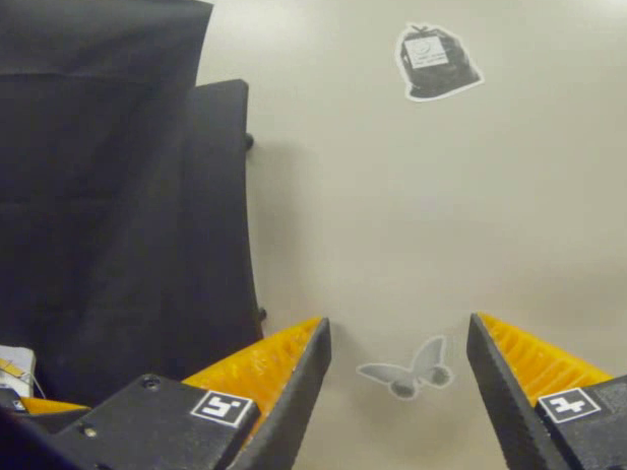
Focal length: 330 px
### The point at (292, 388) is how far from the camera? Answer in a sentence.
It's roughly 10 centimeters from the lens.

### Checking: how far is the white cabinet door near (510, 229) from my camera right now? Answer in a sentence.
It's roughly 14 centimeters from the lens.

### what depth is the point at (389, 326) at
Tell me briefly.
Estimated at 16 centimeters.

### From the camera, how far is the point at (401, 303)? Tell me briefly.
Maybe 16 centimeters.

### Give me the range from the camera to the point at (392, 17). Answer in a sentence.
That's 15 centimeters.

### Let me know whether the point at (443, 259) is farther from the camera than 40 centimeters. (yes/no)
no

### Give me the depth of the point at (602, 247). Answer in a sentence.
It's roughly 13 centimeters from the lens.

